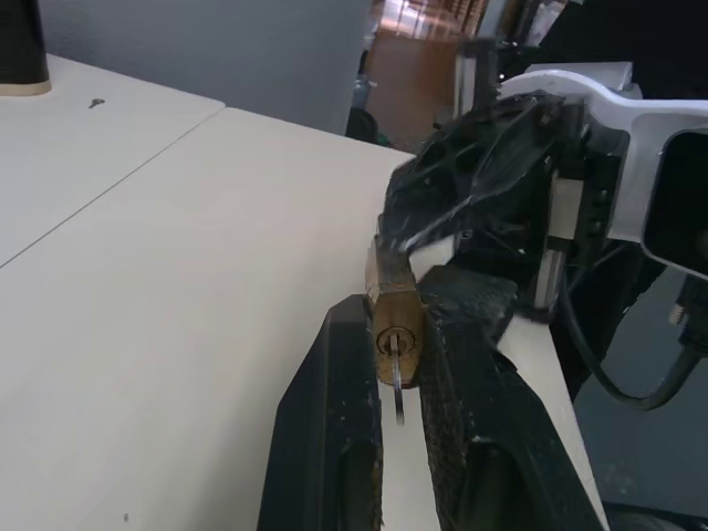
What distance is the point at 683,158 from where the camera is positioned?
0.409ft

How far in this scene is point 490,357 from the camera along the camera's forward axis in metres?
0.07

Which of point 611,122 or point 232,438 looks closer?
point 611,122

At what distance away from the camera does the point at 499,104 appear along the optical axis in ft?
0.42

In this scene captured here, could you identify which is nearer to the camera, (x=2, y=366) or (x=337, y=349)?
(x=337, y=349)

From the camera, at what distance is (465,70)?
0.12 m

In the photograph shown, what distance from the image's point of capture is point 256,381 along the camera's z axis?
250 mm

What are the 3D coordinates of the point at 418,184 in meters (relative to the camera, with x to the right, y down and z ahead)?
(0.017, -0.022, 0.113)

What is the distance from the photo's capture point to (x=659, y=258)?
0.14m

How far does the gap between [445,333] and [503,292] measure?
0.05 meters

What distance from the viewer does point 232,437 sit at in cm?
22.1

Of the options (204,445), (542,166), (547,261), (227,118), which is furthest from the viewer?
(227,118)

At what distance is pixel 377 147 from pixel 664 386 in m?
0.49

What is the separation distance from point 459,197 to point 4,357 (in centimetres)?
25.7

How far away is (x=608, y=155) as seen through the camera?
4.71 inches

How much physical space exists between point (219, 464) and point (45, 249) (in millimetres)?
210

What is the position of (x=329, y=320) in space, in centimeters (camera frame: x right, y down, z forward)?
(-0.5, 1.0, 8.6)

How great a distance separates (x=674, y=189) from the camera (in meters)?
0.13

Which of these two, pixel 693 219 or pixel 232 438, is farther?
pixel 232 438

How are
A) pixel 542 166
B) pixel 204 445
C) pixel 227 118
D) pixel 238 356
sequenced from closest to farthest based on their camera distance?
pixel 542 166
pixel 204 445
pixel 238 356
pixel 227 118

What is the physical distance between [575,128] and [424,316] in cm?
7.7

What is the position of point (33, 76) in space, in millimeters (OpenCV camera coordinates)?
(-380, -230, 506)

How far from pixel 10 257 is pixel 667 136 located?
367 mm
